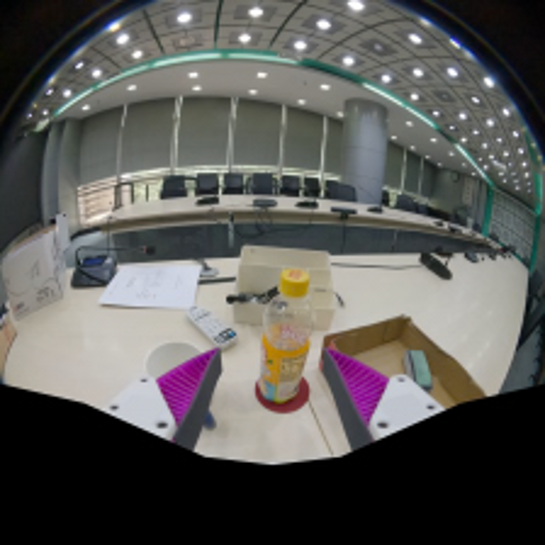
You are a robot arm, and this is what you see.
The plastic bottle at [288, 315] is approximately 5.2cm in width.
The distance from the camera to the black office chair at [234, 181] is 452.6cm.
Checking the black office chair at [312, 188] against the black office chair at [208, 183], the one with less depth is the black office chair at [208, 183].
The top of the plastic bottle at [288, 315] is 21.2cm above the table.
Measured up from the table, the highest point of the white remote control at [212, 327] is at 2.5cm.
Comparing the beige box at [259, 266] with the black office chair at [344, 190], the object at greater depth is the black office chair.
